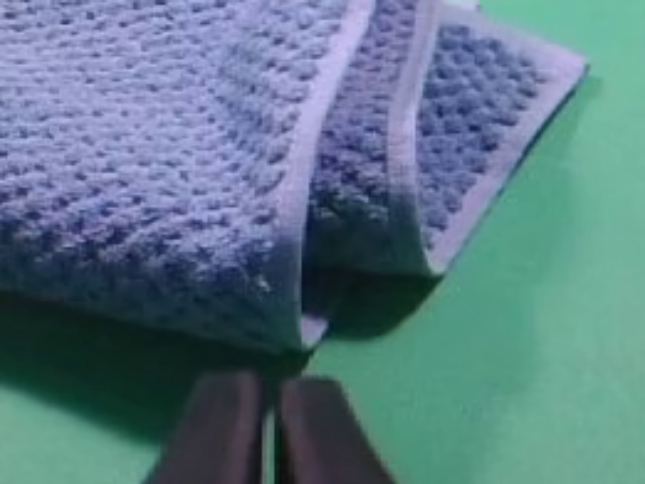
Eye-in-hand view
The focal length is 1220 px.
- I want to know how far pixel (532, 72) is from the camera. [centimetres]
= 37.7
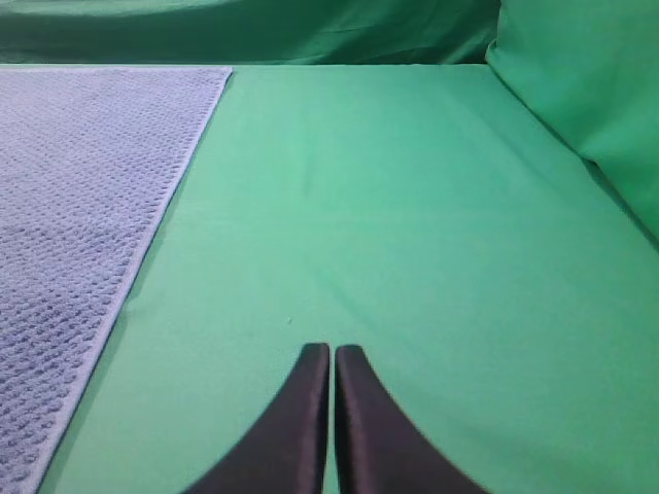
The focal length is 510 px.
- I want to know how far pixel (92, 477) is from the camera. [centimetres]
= 23.0
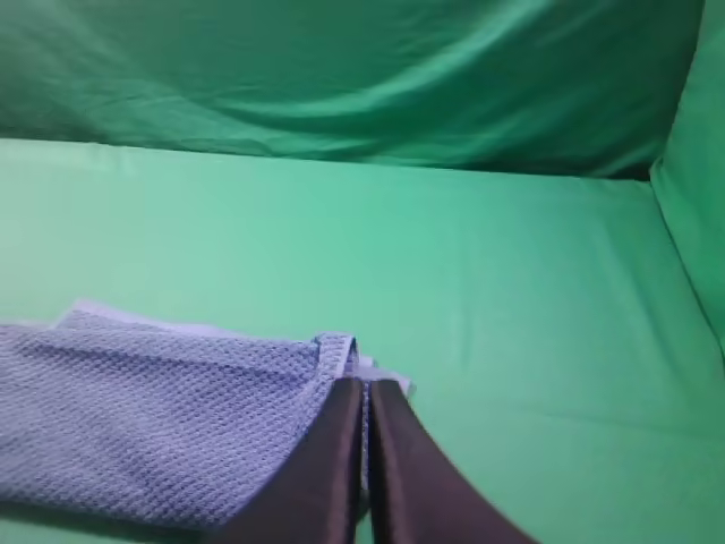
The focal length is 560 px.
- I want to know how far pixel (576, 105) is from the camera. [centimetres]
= 71.0
